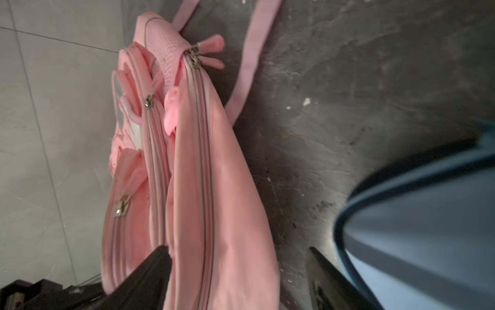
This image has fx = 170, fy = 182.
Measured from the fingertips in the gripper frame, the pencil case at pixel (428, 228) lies 79 mm right, 30 mm up and 12 mm back.
